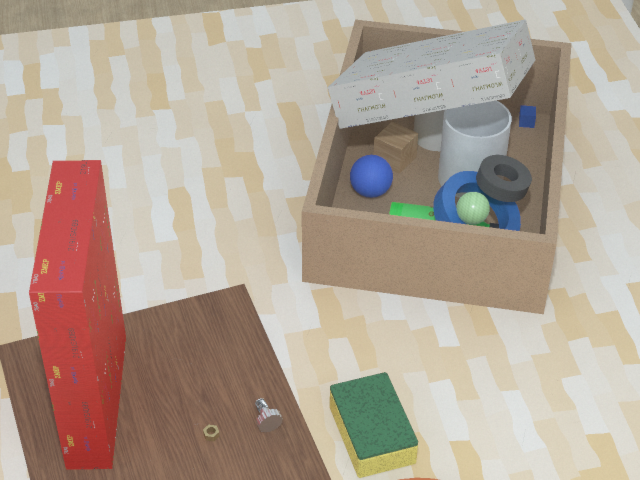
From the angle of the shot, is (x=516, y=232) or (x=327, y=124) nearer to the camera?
(x=516, y=232)

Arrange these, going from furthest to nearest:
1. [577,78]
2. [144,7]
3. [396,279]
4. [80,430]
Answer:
[144,7] > [577,78] > [396,279] > [80,430]

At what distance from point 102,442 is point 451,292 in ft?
1.539

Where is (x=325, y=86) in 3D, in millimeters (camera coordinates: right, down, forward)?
(8, -224, 1943)

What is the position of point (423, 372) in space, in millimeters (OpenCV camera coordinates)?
(121, 155, 1555)

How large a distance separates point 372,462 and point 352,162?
0.518 metres

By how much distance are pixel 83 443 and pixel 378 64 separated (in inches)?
25.00

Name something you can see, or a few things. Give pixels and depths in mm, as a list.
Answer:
- bolt [267,417]: 1468 mm
- cube [527,116]: 1861 mm

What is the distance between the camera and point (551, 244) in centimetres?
154.0

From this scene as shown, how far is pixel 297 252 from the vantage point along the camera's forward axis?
1.696 metres

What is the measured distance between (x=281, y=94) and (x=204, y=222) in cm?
28.7

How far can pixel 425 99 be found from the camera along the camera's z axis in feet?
5.420

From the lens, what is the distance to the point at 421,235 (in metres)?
1.567

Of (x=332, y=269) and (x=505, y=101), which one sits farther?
(x=505, y=101)

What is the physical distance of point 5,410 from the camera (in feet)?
4.953

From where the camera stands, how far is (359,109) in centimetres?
168.7

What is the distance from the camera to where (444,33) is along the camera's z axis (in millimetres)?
1835

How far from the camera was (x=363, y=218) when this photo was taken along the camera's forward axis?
1567 mm
